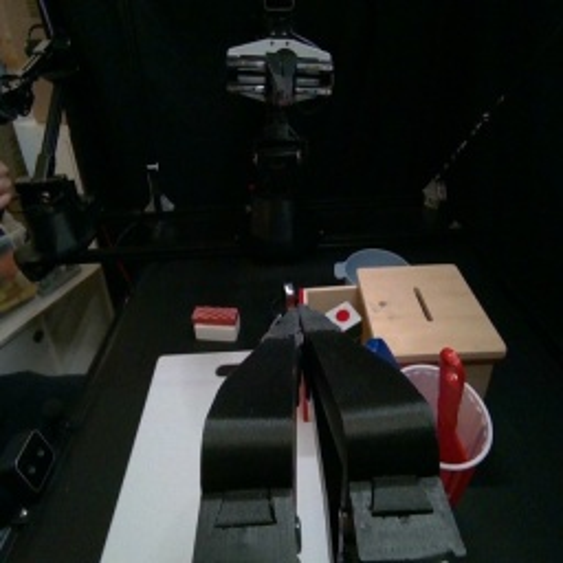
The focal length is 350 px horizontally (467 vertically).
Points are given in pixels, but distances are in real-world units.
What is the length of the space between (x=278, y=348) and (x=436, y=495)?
0.05m

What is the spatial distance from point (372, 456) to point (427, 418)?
0.044 feet

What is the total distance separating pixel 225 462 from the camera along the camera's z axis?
70 mm

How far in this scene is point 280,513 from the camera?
6.8cm

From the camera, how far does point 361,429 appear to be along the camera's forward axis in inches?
2.83

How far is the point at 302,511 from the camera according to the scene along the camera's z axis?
0.38 m

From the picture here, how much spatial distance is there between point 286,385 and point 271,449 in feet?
0.06

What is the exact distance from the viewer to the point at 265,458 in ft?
0.23

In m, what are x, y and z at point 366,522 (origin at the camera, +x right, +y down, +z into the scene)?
(0.016, 0.035, 0.067)

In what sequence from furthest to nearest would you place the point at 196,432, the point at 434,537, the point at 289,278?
the point at 289,278 > the point at 196,432 > the point at 434,537

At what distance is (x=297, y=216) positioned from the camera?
71.6 centimetres

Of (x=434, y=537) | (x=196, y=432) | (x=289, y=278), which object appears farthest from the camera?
(x=289, y=278)

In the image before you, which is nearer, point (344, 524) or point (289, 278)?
point (344, 524)

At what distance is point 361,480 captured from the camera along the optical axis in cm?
7.2

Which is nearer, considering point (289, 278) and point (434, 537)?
point (434, 537)

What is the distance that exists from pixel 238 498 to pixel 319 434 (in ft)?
0.16

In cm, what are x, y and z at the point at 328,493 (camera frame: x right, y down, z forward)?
(1.4, 4.8, 10.3)

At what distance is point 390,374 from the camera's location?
0.09 meters

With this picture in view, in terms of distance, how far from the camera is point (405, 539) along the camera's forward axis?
0.06 m

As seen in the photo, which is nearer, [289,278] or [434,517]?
[434,517]

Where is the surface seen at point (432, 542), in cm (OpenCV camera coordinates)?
(2.8, 3.6, 6.3)
